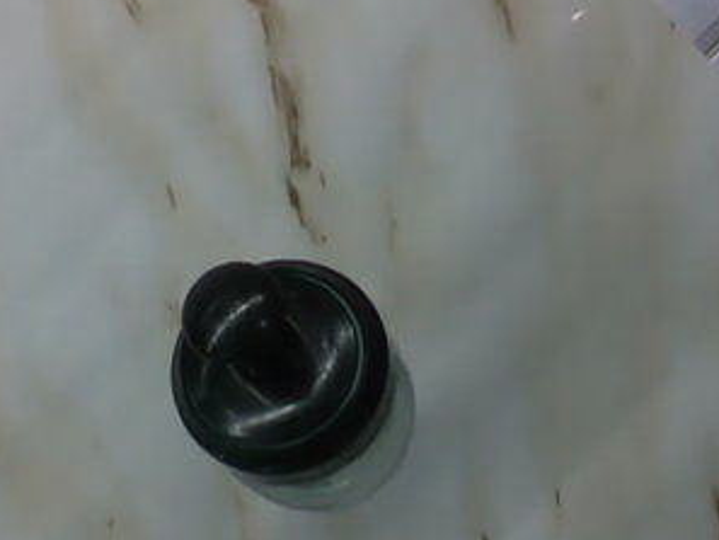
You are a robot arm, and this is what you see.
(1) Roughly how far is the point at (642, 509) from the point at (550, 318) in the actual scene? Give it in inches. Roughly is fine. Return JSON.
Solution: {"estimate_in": 3}
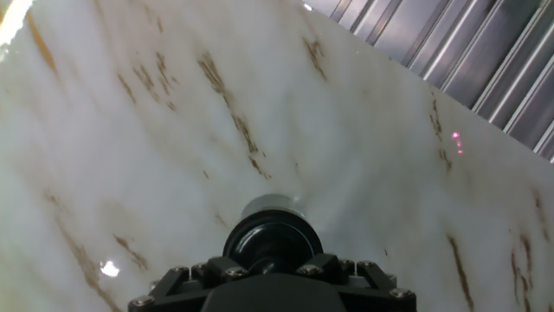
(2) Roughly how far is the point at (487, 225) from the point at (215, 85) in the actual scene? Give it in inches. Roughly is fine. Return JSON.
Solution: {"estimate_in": 12}
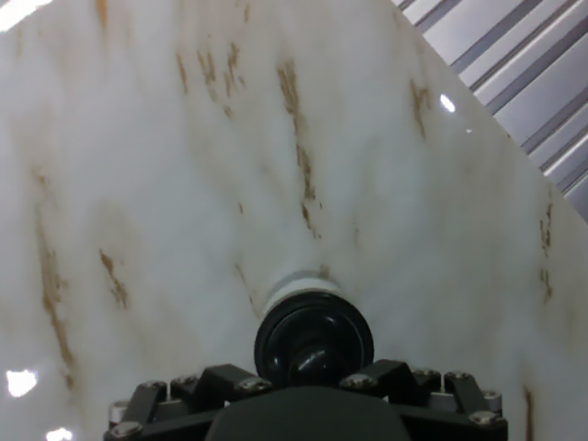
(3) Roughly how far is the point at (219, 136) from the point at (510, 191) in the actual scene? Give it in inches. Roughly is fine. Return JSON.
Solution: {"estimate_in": 9}
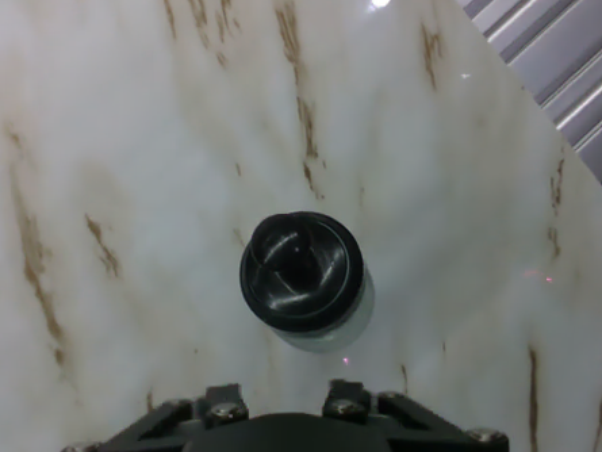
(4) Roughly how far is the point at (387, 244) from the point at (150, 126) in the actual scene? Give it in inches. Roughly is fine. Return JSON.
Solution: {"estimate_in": 7}
